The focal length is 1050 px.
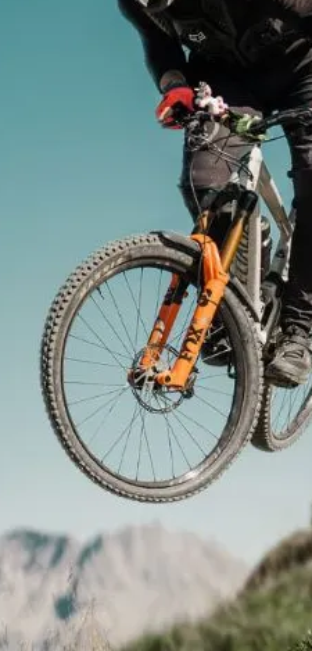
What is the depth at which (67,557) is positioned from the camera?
7795 millimetres

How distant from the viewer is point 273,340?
7.75 m

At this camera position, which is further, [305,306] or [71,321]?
[305,306]

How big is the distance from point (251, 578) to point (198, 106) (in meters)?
6.21

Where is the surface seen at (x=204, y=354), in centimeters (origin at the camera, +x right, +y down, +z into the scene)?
(34, 20, 733)

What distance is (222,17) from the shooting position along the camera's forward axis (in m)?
6.92

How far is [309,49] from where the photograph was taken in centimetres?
757

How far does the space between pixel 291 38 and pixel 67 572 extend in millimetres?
4158

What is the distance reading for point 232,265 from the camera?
7.45 m

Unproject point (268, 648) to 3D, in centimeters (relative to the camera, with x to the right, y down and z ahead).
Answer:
(76, 218, 723)

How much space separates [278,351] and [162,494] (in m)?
1.40

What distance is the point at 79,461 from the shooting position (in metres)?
6.59

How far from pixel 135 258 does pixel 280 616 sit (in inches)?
114

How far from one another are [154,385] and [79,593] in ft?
6.58

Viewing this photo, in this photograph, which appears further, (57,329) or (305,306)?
(305,306)

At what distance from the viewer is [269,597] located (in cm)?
858

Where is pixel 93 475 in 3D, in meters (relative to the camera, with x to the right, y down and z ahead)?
(-0.39, 0.94, 6.65)

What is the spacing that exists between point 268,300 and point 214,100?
69.9 inches

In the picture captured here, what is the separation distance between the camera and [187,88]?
22.9ft

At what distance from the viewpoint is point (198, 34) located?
7.19m
